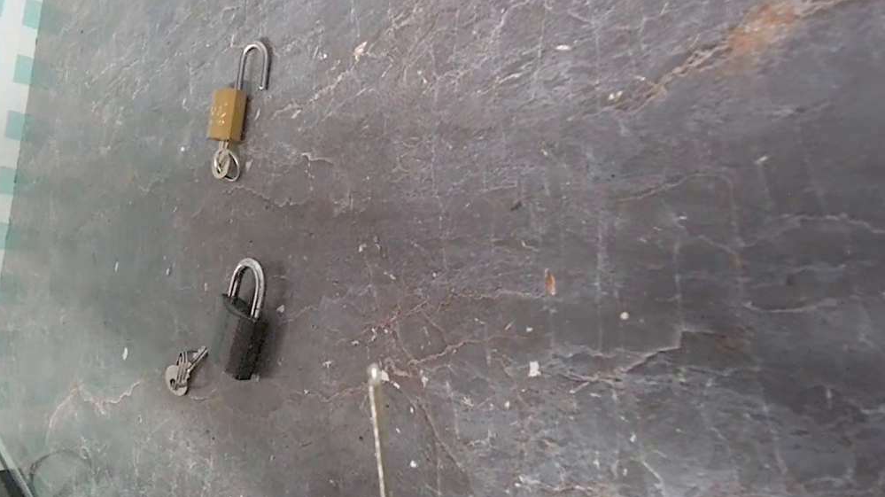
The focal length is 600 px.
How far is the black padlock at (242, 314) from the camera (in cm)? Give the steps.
Actual span ~ 5.4 cm
Edges: (230, 376), (254, 260)
Span in pixels = sqrt((254 - 230)**2 + (376 - 260)**2) = 118 px
Distance from the camera = focal length * actual span / span in pixels = 600 * 5.4 / 118 = 27.5 cm
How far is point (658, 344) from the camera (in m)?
0.156
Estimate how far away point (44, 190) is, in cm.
54.6
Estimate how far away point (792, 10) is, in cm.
14.2
